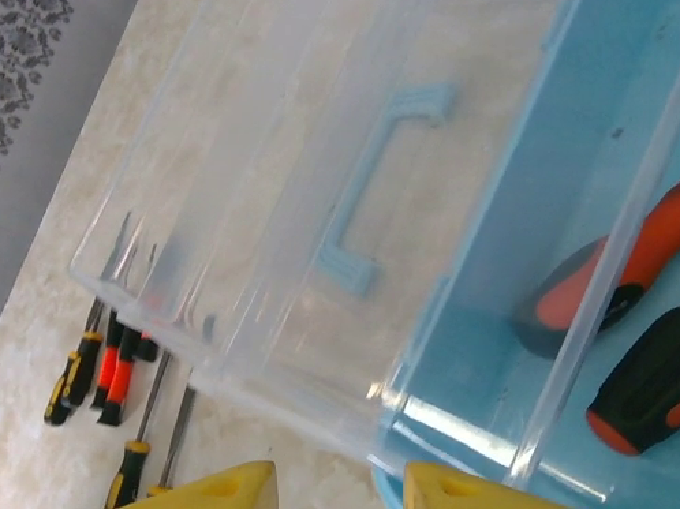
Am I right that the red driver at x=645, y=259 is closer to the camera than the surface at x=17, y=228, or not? yes
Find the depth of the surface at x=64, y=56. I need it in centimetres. 66 centimetres
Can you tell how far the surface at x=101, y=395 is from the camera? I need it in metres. 0.40 metres
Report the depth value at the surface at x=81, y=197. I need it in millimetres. 555 millimetres
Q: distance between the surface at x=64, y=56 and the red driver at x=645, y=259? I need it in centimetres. 69 centimetres
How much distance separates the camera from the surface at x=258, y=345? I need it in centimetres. 34 centimetres
